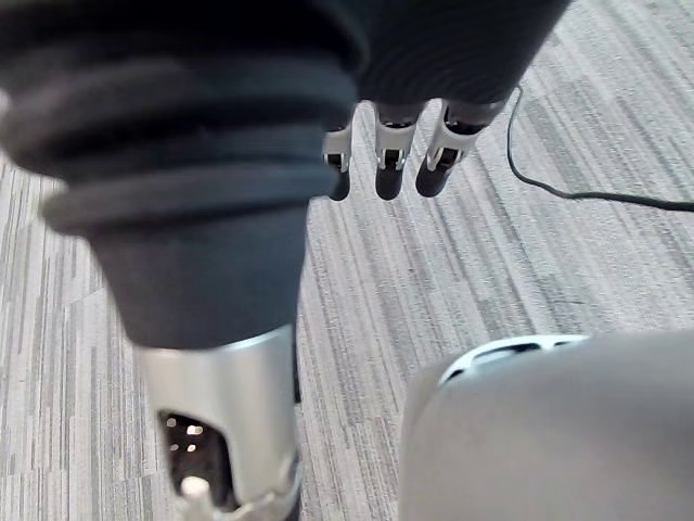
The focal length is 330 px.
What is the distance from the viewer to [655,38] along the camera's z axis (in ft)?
1.87

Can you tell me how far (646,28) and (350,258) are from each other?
0.70 metres

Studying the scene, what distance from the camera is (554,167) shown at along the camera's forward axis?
23.14 inches

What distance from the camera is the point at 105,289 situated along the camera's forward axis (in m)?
1.08

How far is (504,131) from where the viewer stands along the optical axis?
2.112ft

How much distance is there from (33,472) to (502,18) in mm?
1533

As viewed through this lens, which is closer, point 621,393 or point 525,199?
point 621,393

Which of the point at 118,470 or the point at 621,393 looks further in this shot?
the point at 118,470

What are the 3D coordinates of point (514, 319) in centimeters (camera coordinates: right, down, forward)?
(29.6, 7.8, 54.9)

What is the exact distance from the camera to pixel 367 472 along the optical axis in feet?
1.94

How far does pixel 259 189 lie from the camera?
46 millimetres

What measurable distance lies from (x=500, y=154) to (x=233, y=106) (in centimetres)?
70.9

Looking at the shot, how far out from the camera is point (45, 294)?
124.3 cm

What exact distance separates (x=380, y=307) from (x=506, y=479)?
19.71 inches

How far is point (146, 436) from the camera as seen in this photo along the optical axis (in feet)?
2.75

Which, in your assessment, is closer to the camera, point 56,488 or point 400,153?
point 400,153

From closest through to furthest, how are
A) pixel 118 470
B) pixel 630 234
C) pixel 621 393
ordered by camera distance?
pixel 621 393, pixel 630 234, pixel 118 470

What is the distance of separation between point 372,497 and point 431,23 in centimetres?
68.7

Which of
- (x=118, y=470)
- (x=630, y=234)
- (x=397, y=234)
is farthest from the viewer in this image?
(x=118, y=470)

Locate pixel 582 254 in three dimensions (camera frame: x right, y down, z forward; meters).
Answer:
(0.401, -0.030, 0.535)

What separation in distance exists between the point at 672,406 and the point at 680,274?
1.697ft

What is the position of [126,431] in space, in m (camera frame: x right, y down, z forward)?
(-0.573, 0.427, 0.874)

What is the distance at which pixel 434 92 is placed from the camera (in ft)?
0.22
